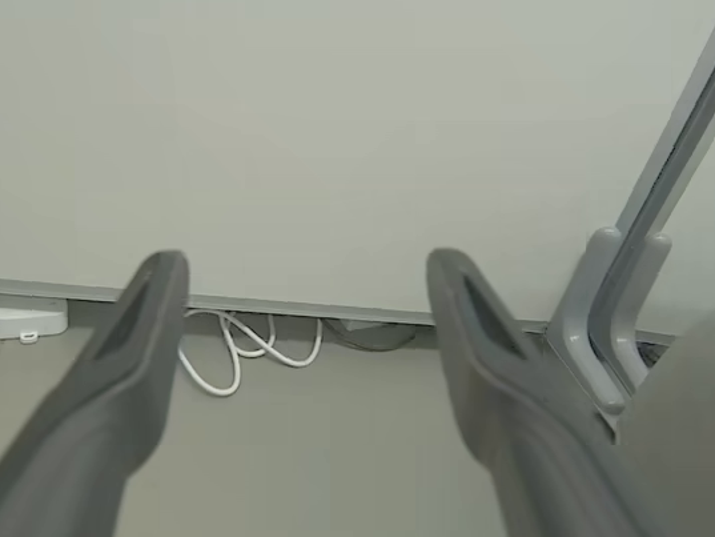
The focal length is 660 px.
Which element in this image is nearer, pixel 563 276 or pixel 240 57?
pixel 240 57

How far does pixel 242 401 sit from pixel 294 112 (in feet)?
1.130

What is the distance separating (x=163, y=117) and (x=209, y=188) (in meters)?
0.095

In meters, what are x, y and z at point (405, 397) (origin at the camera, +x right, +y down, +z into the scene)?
(0.063, 0.166, 0.850)

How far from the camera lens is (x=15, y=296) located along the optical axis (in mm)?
767

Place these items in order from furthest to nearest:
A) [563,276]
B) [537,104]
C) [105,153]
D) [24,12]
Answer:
[563,276] → [537,104] → [105,153] → [24,12]

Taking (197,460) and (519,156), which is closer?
(197,460)

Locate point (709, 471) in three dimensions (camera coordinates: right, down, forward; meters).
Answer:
(0.299, 0.171, 0.568)

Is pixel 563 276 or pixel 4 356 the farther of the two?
pixel 563 276

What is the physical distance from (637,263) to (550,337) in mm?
155

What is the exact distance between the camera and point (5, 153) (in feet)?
2.123

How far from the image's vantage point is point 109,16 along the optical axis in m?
0.589

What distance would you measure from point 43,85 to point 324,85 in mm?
281

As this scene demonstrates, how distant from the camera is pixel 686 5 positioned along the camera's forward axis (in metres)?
0.690

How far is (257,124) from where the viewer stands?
0.679m

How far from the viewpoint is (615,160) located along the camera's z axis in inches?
31.11

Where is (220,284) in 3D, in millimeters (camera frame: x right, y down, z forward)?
(-166, 19, 791)

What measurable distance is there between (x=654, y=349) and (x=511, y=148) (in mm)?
450

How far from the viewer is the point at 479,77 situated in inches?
27.36

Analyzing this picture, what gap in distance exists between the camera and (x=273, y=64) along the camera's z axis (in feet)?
2.113

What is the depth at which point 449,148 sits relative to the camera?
739 mm

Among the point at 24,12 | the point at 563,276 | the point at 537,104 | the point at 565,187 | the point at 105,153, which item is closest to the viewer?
the point at 24,12

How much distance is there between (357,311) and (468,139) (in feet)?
0.875
